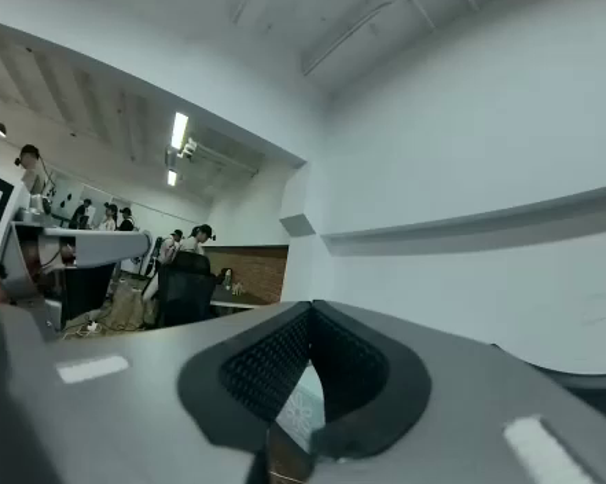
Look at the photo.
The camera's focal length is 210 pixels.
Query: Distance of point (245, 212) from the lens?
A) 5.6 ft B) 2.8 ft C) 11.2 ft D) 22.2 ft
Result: C) 11.2 ft
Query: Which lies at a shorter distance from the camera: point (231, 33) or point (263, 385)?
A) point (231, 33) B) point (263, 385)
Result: B) point (263, 385)
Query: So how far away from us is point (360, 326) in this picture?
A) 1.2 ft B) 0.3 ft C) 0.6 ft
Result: B) 0.3 ft
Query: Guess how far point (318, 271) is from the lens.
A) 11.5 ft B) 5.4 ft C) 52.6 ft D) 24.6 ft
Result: B) 5.4 ft
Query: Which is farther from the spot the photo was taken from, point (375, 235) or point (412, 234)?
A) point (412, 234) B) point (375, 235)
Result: B) point (375, 235)
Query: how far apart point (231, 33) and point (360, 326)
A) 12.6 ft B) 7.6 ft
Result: B) 7.6 ft
